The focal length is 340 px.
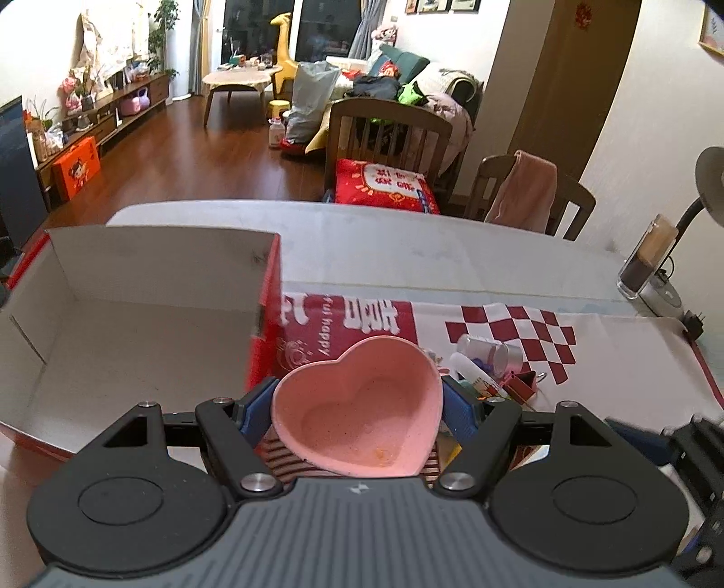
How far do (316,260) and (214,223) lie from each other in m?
0.176

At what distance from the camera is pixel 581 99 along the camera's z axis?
1.626m

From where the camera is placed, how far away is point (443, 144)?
1148 millimetres

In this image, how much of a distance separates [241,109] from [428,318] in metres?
3.772

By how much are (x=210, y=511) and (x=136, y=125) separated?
13.324ft

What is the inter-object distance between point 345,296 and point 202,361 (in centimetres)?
18.4

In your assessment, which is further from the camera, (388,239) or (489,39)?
(489,39)

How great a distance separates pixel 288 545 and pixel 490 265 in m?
0.514

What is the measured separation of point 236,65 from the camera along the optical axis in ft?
9.823

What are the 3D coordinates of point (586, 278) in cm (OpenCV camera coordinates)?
(43.2, -4.4, 53.5)

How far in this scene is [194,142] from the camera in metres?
2.456

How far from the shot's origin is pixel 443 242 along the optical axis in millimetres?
520

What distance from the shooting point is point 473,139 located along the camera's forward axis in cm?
187.5

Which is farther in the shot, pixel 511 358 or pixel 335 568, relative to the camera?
pixel 511 358

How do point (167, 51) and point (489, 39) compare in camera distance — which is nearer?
point (489, 39)

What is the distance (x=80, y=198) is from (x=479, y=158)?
108.82 inches

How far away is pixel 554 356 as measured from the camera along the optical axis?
38.0 cm

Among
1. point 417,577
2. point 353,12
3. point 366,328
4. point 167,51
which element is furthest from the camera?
point 353,12

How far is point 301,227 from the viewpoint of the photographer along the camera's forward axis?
0.488m

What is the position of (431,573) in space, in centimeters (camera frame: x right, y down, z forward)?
(1.1, 4.1, 3.8)

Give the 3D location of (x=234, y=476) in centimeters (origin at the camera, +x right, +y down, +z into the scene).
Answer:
(-2.6, 3.7, 6.1)

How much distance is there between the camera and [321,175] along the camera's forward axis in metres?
2.226

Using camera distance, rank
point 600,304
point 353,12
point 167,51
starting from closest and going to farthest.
point 600,304 → point 167,51 → point 353,12
